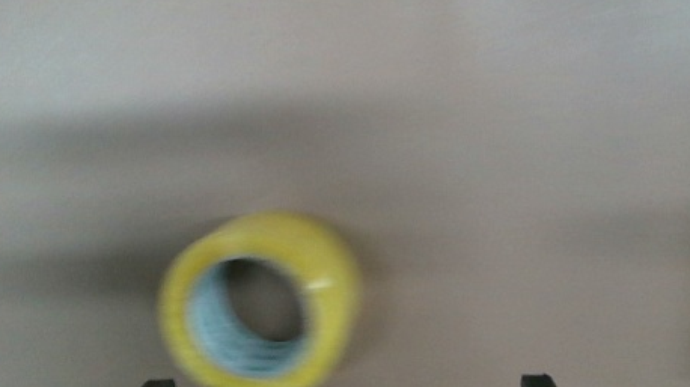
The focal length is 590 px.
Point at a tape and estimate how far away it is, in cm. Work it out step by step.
Pixel: (241, 366)
Opposite edges: (163, 286), (351, 324)
Size in pixels = sqrt((351 - 163)^2 + (324 - 286)^2) = 192 px
Real size: about 10.9 cm
Depth = focal length * real size / size in pixels = 590 * 10.9 / 192 = 33.5 cm
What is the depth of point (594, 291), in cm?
36.4
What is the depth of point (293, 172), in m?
0.375
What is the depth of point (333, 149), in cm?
36.8
